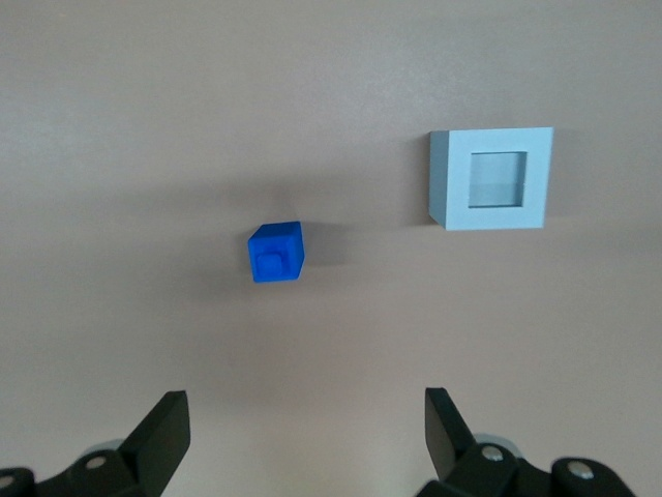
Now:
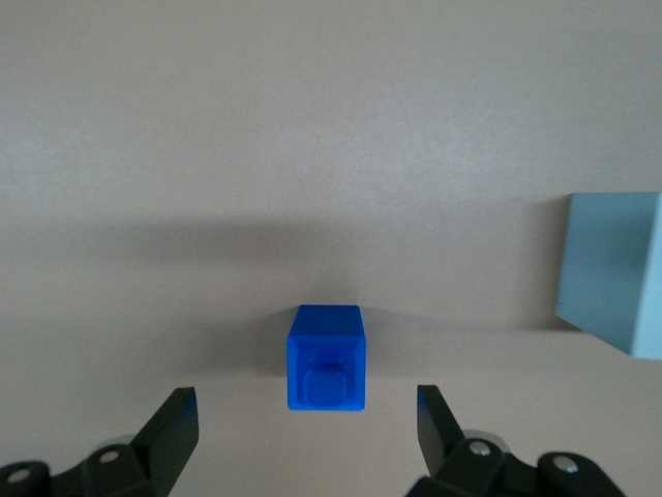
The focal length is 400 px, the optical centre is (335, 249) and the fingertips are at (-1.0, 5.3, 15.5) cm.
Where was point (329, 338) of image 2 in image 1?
[271, 238]
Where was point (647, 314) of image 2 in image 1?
[451, 203]
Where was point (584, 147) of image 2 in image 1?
[435, 99]
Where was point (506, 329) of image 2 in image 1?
[394, 227]
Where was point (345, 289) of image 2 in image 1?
[290, 211]
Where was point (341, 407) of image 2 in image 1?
[283, 277]
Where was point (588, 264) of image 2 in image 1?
[434, 178]
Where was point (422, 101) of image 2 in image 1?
[322, 80]
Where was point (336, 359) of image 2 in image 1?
[276, 250]
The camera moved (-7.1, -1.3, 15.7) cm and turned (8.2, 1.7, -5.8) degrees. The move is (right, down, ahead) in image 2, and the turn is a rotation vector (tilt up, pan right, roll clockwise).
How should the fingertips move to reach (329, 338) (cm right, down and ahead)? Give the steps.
Same point in image 1: (271, 238)
Lens distortion: small
Without the rotation = (271, 238) rotated by (-8.2, -1.7, 5.8) degrees = (257, 288)
Disparity in x = 257 - 329 = -72 px
Pixels from centre = 257 - 335 = -78 px
Depth = (focal length * move right - pixels from centre * move ahead) / disparity = (400 * (-7.1) - (-78) * 15.7) / (-72) = (-2840 - (-1224.6)) / (-72) = -1615.4 / (-72) = 22.4 cm
Right of the camera = (x - centre x) * depth / focal length = (329 - 335) * 22.4 / 400 = -0.3 cm
Down from the camera = (y - centre y) * depth / focal length = (338 - 249) * 22.4 / 400 = 5.0 cm
From the fingertips = (right, down, depth) - fingertips = (-0.3, 5.0, 22.4) - (-1.0, 5.3, 15.5) = (0.7, -0.3, 6.9) cm
Would the fingertips close on that exact spot? no
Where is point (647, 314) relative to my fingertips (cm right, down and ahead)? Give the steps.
Same point in image 1: (451, 203)
Lens distortion: small
Without the rotation = (451, 203) rotated by (-8.2, -1.7, 5.8) degrees = (439, 272)
Disparity in x = 439 - 647 = -208 px
Pixels from centre = 439 - 335 = 104 px
Depth = (focal length * move right - pixels from centre * move ahead) / disparity = (400 * (-7.1) - 104 * 15.7) / (-208) = (-2840 - 1632.8) / (-208) = -4472.8 / (-208) = 21.5 cm
Right of the camera ~ 17.0 cm
Down from the camera ~ 3.5 cm
From the fingertips = (right, down, depth) - fingertips = (17.0, 3.5, 21.5) - (-1.0, 5.3, 15.5) = (18.0, -1.8, 6.0) cm
Would the fingertips close on that exact spot? no
